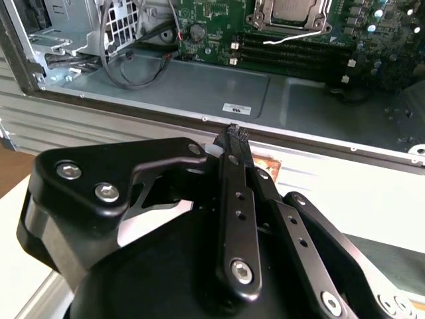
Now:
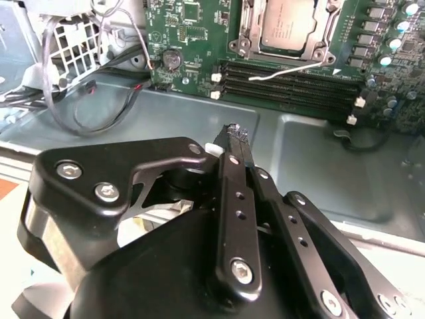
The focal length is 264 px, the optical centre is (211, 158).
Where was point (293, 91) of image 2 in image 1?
[298, 57]
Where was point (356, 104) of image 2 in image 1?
[348, 64]
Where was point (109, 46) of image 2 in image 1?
[142, 23]
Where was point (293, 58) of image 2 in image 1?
[297, 28]
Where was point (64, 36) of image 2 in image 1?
[113, 10]
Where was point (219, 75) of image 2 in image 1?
[237, 44]
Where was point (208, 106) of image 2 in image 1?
[227, 72]
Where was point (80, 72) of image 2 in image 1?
[122, 42]
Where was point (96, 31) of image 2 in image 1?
[134, 9]
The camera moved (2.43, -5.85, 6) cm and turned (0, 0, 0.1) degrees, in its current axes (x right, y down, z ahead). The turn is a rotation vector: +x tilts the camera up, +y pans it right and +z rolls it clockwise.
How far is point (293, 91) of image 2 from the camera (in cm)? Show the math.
In image 1: (298, 57)
Lens distortion: small
Corrected for the turn = (298, 57) rotated by (0, 0, -0.1) degrees = (298, 57)
Disparity in y = 57 - 91 = -34 px
Pixels from centre = 57 - 158 = -101 px
Depth = (focal length * move down - pixels from centre * move ahead) / disparity = (264 * (-5.85) - (-101) * 6) / (-34) = (-1544.4 - (-606)) / (-34) = -938.4 / (-34) = 27.6 cm
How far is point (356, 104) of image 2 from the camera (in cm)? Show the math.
In image 1: (348, 64)
Lens distortion: small
Corrected for the turn = (348, 64) rotated by (0, 0, -0.1) degrees = (348, 64)
Disparity in y = 64 - 104 = -40 px
Pixels from centre = 64 - 158 = -94 px
Depth = (focal length * move down - pixels from centre * move ahead) / disparity = (264 * (-5.85) - (-94) * 6) / (-40) = (-1544.4 - (-564)) / (-40) = -980.4 / (-40) = 24.5 cm
